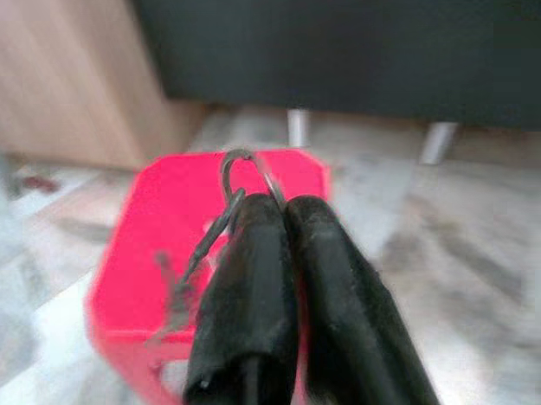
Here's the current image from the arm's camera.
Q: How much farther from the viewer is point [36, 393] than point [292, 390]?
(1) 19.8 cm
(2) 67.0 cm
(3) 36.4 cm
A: (2)
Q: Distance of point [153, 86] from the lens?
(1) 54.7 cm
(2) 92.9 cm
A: (2)
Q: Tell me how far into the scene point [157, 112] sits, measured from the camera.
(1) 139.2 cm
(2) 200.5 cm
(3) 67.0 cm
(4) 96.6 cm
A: (4)
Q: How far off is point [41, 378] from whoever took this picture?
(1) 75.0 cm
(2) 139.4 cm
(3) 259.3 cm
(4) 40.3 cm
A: (1)
